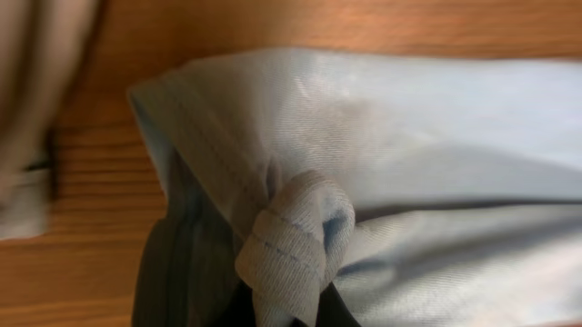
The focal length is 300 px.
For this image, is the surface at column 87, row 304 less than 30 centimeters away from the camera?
yes
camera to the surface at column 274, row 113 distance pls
About 15.2 centimeters.
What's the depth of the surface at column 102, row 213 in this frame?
Roughly 16.4 centimeters.
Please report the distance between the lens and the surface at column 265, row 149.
It's 15.5 centimeters away.
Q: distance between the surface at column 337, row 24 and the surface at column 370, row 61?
Somewhere around 2.4 centimeters.
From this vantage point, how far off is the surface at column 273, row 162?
It's roughly 15.7 centimeters from the lens.
